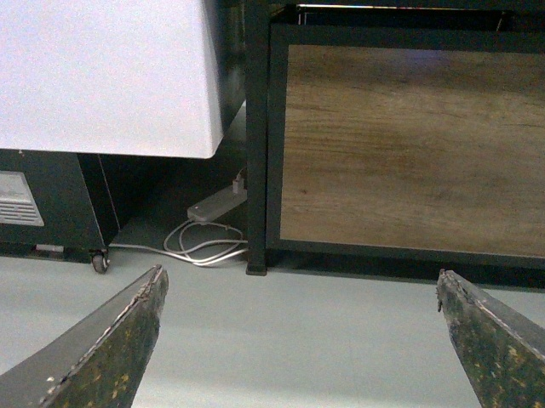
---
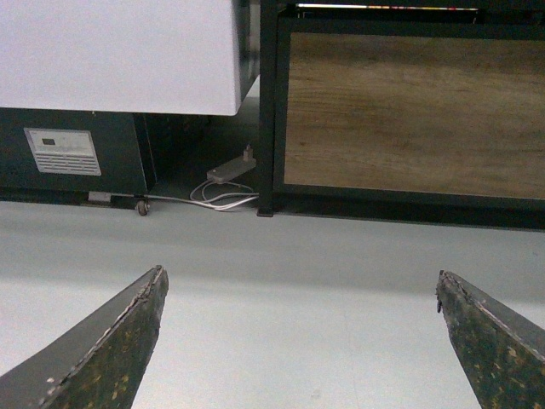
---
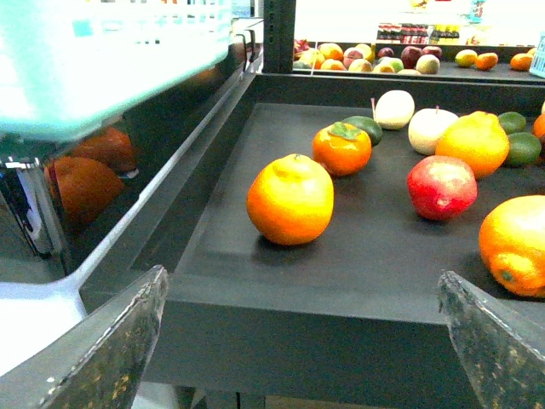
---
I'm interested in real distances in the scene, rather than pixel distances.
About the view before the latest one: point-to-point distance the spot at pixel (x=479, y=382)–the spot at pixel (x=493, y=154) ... 996 mm
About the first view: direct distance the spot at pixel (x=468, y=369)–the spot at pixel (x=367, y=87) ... 548 mm
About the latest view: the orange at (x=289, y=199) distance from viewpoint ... 320 mm
